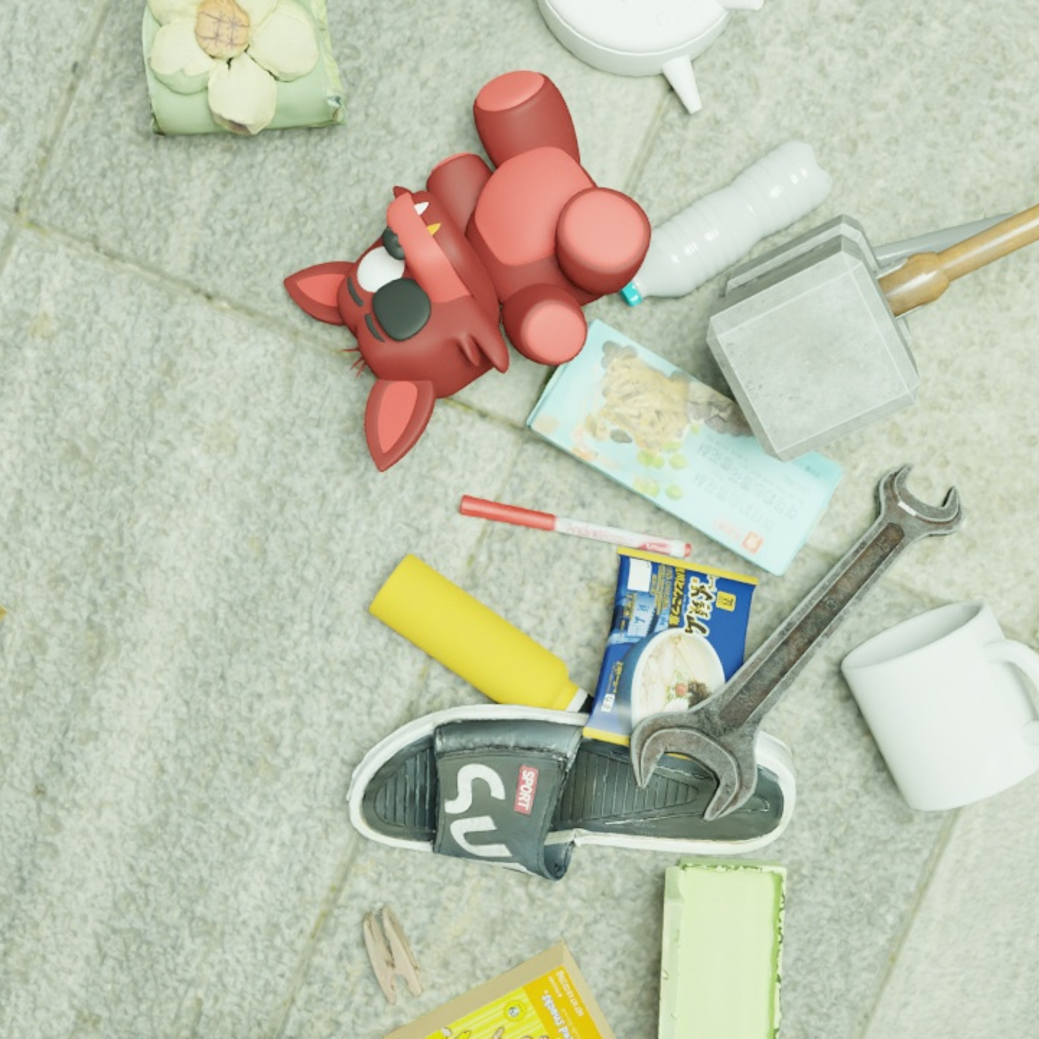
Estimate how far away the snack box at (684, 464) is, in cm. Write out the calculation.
Endpoints: (554, 370), (816, 526)
Actual size ≈ 17.9 cm
Apparent size = √((816 - 554)² + (526 - 370)²) = 305 px
Focal length ≈ 1320 px
Depth = focal length × actual size / apparent size = 1320 × 17.9 / 305 = 77.5 cm
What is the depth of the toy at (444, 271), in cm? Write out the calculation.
Endpoints: (365, 420), (649, 220)
Actual size ≈ 19.5 cm
Apparent size = √((649 - 365)² + (420 - 220)²) = 347 px
Depth = focal length × actual size / apparent size = 1320 × 19.5 / 347 = 74.2 cm
